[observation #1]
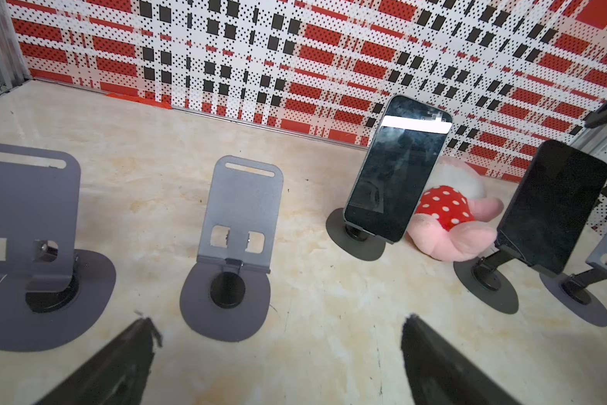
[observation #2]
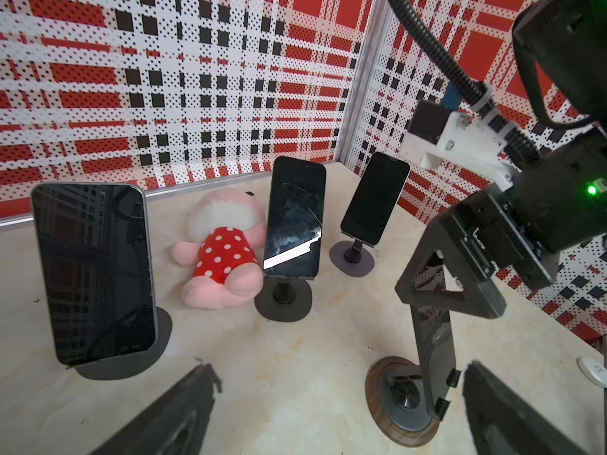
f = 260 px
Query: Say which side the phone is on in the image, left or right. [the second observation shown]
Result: left
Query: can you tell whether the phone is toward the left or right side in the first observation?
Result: right
